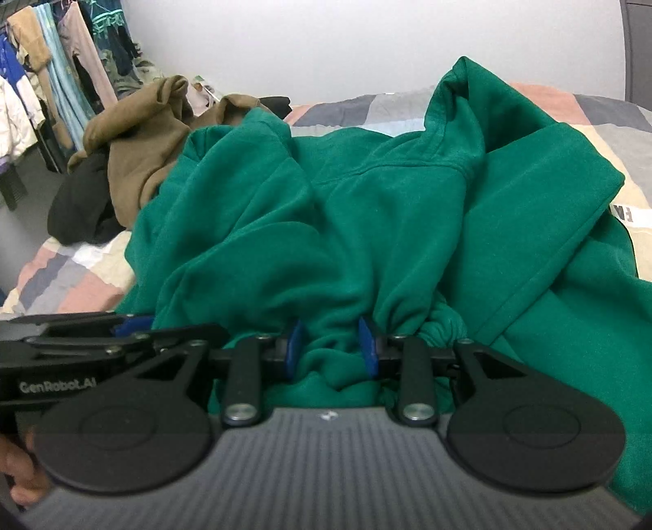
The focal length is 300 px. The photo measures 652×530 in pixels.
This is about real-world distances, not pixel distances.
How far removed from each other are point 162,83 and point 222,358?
0.582 meters

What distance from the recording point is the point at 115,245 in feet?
1.371

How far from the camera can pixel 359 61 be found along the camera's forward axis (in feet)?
4.141

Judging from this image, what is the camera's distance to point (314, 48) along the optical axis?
49.69 inches

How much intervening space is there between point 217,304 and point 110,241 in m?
0.445

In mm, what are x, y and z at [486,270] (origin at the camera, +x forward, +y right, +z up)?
(152, 90, -11)

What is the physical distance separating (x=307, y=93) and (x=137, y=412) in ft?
5.508

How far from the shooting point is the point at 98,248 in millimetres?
437

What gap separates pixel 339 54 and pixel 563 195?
146.9 cm

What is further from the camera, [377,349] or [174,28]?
[174,28]

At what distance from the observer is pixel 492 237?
0.160m

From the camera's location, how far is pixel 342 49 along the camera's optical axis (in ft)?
4.059

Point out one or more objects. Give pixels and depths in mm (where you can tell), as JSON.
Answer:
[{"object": "bedspread", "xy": [73, 281], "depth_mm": 380}, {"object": "brown garment", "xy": [147, 138], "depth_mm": 474}, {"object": "deep green hoodie", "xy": [366, 212]}]

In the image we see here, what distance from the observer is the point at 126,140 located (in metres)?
0.468

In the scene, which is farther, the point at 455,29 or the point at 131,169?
the point at 455,29

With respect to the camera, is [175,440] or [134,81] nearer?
[175,440]

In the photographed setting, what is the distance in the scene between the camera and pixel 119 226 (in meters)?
0.456

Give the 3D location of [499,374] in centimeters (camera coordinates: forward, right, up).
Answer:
(7.2, 5.1, -3.6)
